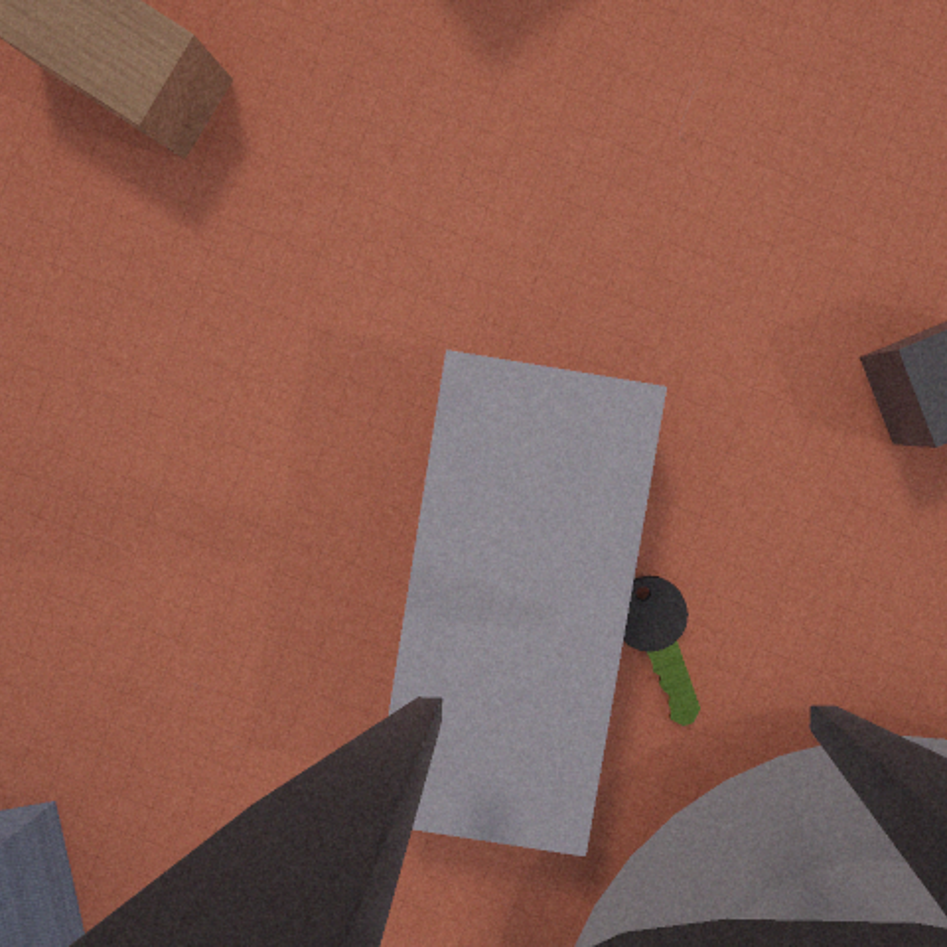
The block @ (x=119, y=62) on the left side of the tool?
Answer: yes
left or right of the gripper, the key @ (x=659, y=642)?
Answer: right
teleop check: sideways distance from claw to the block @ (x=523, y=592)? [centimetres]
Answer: left: 1.9
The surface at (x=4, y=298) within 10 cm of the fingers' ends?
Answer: no
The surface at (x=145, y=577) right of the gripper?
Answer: no
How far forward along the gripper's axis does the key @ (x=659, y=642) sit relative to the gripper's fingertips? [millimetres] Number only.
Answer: 78
